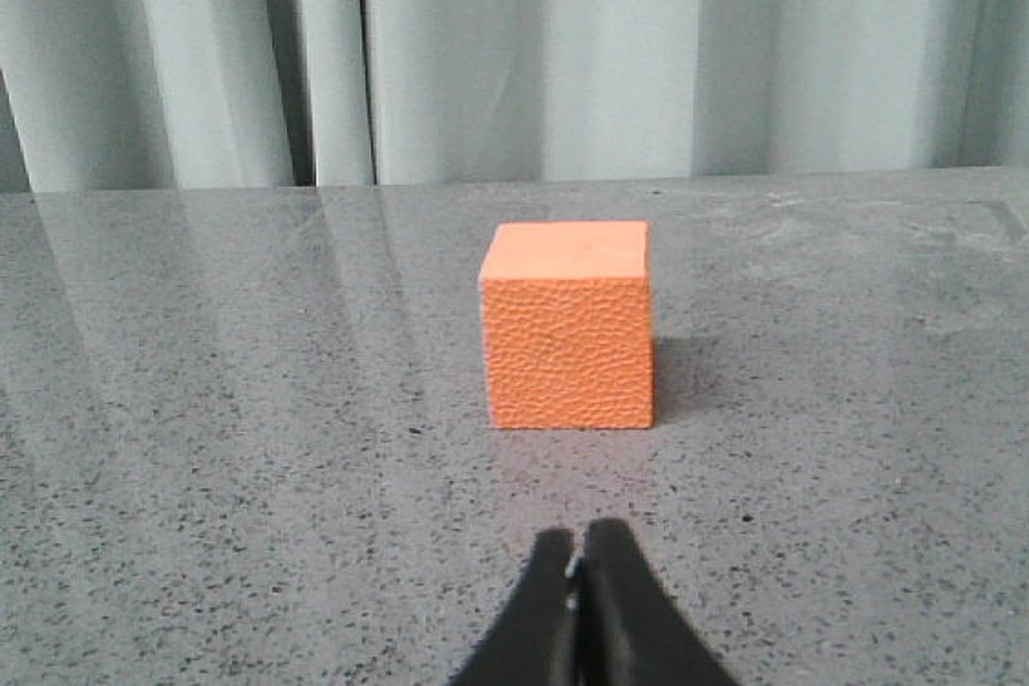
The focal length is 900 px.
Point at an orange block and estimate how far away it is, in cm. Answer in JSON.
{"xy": [569, 322], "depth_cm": 31.0}
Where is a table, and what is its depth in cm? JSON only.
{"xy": [951, 480], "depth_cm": 29.5}
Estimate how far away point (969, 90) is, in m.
0.642
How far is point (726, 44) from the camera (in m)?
0.616
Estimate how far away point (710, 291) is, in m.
0.452
